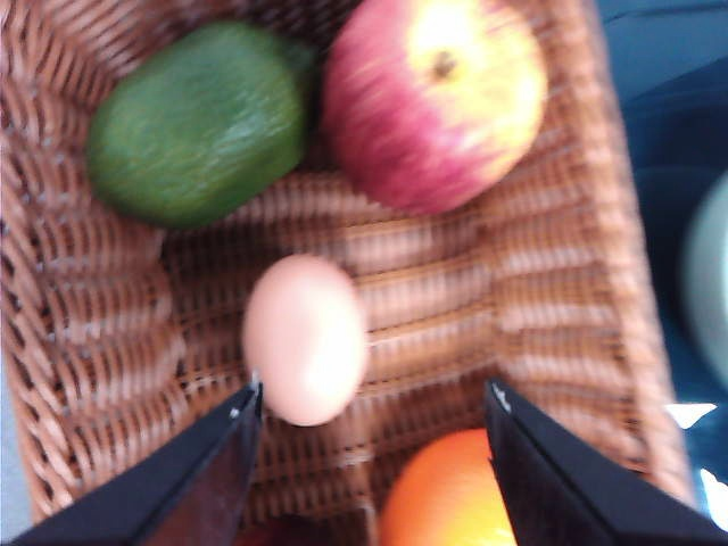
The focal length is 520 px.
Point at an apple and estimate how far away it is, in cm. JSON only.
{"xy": [436, 84], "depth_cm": 14.8}
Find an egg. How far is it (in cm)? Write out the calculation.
Position in the image: (304, 323)
Opposite edges: (304, 255), (304, 424)
Apparent span = 424 − 255 = 169 px
Physical span ≈ 5.8 cm
Depth = focal length × physical span / apparent span = 520 × 5.8 / 169 = 17.8 cm
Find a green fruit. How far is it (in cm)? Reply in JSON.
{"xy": [196, 131], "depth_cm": 15.2}
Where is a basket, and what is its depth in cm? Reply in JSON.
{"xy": [519, 287], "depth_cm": 20.9}
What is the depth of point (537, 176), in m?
0.195
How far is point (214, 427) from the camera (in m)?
0.102
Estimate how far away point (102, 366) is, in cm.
16.4
